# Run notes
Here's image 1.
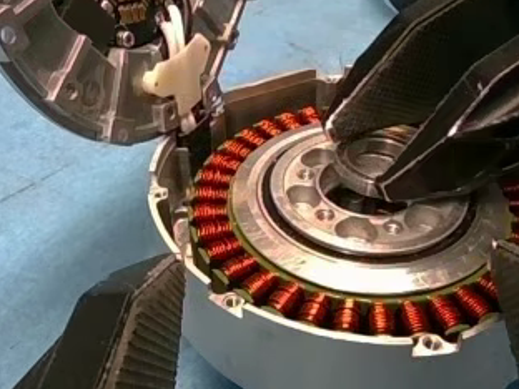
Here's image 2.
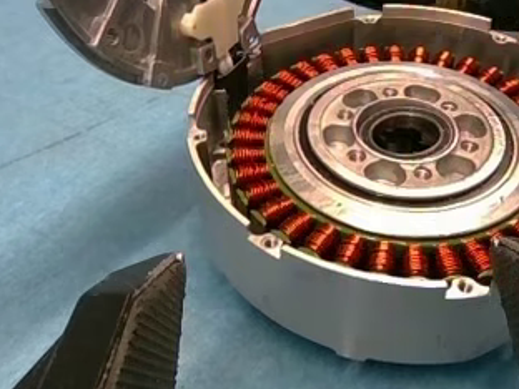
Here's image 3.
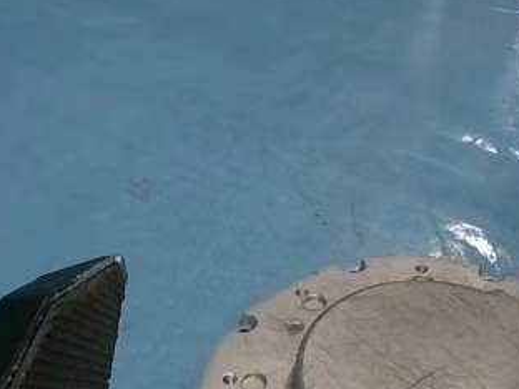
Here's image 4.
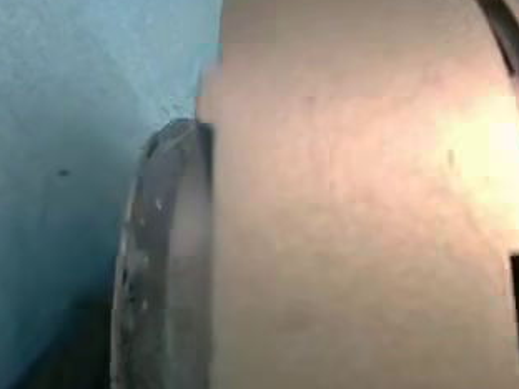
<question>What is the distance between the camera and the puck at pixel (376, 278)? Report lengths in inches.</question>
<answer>2.4 inches.</answer>
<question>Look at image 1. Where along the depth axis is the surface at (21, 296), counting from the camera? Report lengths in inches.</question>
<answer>6.2 inches.</answer>
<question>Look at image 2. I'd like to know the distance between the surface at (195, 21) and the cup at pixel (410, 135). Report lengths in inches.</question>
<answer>2.2 inches.</answer>
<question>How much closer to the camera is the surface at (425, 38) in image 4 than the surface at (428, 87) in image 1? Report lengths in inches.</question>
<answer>3.1 inches.</answer>
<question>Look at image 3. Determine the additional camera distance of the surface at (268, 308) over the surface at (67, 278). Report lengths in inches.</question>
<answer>2.4 inches.</answer>
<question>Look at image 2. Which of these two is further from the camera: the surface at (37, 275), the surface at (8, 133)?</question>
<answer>The surface at (8, 133).</answer>
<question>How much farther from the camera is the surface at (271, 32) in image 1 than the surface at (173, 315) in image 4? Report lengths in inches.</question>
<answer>8.4 inches.</answer>
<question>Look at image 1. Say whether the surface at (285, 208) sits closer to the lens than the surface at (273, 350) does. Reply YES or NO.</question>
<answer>NO.</answer>
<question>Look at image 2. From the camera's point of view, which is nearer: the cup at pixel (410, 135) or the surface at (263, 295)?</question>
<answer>The surface at (263, 295).</answer>
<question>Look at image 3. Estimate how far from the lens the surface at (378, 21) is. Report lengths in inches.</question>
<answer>16.9 inches.</answer>
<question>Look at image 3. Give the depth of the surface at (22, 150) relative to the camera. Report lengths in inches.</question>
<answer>10.4 inches.</answer>
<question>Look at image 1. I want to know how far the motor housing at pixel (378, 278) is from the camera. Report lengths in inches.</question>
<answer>4.9 inches.</answer>
